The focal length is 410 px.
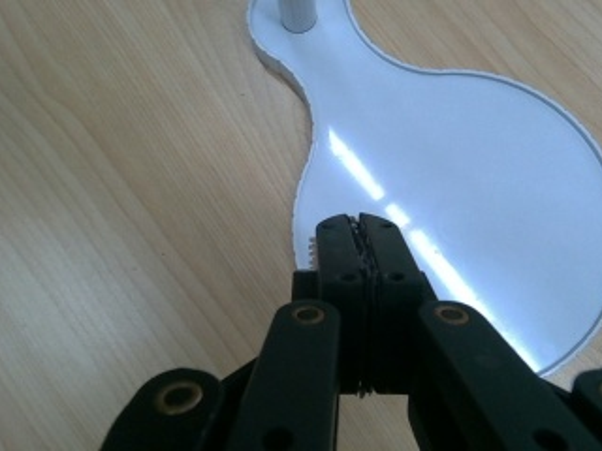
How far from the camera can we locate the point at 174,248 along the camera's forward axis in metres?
0.235

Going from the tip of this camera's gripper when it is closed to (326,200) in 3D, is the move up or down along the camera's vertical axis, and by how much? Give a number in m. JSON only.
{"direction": "up", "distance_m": 0.020}

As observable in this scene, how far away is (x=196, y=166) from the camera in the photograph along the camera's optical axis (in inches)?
9.39

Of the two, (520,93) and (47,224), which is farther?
(47,224)

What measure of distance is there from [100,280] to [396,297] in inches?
8.12

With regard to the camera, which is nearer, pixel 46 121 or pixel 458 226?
pixel 458 226

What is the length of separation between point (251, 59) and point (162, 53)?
0.054 metres

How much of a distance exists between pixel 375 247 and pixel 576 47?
212mm

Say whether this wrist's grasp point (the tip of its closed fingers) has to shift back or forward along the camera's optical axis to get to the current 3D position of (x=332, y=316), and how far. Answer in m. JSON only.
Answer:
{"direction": "back", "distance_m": 0.040}

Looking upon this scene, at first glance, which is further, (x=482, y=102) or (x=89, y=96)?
(x=89, y=96)

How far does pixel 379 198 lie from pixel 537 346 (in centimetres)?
10.8

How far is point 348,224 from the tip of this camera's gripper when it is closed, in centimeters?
1.6

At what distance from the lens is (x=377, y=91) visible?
0.719 feet

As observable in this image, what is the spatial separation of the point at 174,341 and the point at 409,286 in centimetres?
18.2

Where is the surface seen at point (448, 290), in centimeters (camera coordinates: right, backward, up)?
(7.5, -20.5, -3.3)

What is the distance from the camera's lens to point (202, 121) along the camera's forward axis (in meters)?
0.241

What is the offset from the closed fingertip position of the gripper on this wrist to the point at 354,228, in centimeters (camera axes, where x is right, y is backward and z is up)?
(0.3, -1.4, 0.6)

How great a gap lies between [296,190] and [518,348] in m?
0.138

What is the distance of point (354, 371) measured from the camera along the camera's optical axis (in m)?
0.083

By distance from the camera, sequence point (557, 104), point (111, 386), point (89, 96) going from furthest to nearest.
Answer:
1. point (89, 96)
2. point (111, 386)
3. point (557, 104)

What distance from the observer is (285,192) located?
23.1 cm

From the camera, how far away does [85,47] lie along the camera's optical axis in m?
0.254

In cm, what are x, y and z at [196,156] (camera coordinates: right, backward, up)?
(-6.0, -23.9, 4.0)

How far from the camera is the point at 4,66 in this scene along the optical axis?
0.259m

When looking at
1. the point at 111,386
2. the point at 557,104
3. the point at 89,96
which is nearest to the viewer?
the point at 557,104

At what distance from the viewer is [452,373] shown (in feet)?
0.188

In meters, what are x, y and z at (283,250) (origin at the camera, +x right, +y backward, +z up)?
(-0.010, -0.228, -0.014)
